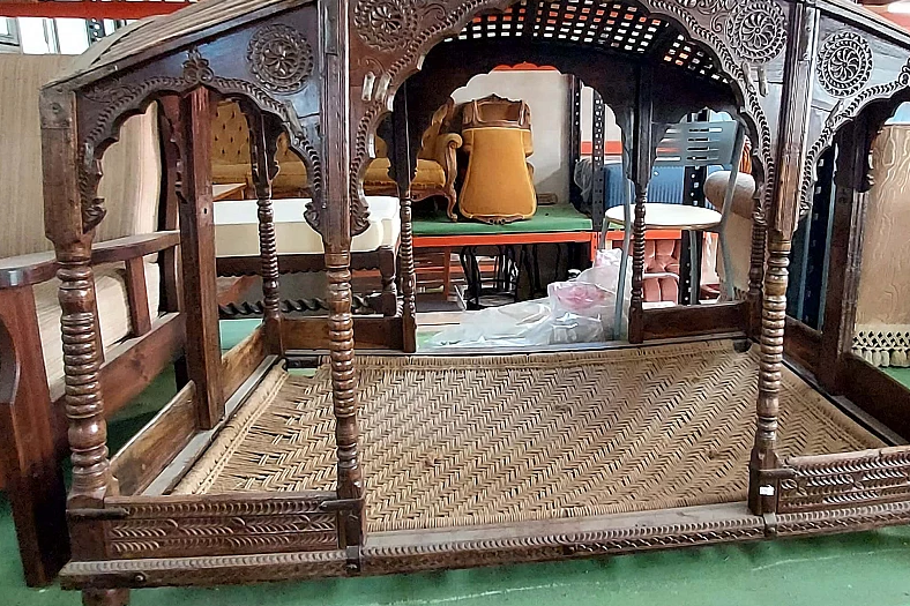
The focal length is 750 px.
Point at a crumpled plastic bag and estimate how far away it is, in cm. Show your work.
Position in the image: (545, 314)
Endpoints: (430, 345), (614, 293)
Size in the image = √((614 − 430)² + (345 − 293)²) = 191 px
True size ≈ 50.2 cm
Distance from the camera = focal length × true size ÷ size in the image = 750 × 50.2 ÷ 191 = 197.1 cm
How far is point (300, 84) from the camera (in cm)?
86.9
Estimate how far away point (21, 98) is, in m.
1.412
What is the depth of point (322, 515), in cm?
93.5
